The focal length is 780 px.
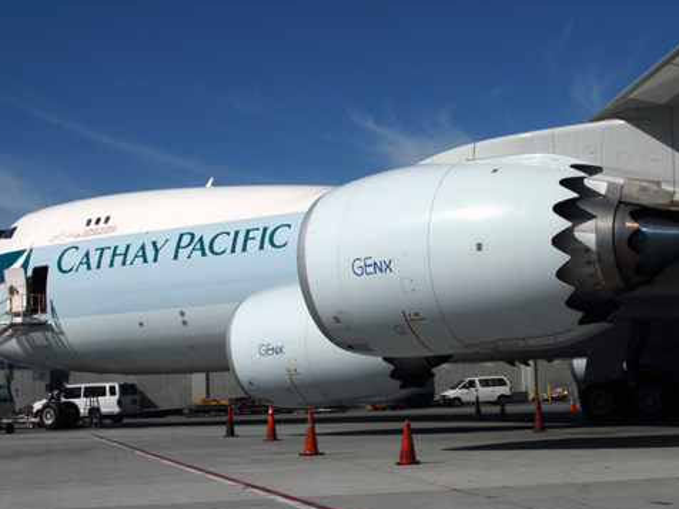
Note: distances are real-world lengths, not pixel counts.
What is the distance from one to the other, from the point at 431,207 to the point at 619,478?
15.7 ft

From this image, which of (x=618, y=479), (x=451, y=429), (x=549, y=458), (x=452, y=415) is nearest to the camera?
(x=618, y=479)

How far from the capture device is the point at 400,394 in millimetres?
15325

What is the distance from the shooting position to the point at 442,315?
450 inches

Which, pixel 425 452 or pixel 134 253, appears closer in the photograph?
pixel 425 452

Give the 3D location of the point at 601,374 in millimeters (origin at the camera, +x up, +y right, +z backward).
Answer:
(-2649, 5788, -17295)

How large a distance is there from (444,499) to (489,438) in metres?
7.70

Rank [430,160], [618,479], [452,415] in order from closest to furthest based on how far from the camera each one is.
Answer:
[618,479] → [430,160] → [452,415]

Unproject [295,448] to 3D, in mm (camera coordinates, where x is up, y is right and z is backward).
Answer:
(-3576, -802, -14394)

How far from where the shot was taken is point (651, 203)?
11.5 metres

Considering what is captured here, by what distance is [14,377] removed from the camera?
45.1 meters

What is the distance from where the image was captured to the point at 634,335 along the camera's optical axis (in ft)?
57.5

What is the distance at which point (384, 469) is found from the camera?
10.2m

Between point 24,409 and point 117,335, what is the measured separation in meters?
21.7

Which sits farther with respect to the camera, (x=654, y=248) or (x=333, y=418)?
(x=333, y=418)

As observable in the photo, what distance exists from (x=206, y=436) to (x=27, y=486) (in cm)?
956

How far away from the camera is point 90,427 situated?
2600 cm

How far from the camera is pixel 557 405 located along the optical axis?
3667 cm

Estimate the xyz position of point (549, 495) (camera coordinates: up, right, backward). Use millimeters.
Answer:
(-2269, 1980, -7357)

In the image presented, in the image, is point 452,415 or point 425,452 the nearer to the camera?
point 425,452

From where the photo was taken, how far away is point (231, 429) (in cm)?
1879

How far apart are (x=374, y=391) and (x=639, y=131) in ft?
22.3

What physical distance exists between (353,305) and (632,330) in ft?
27.2
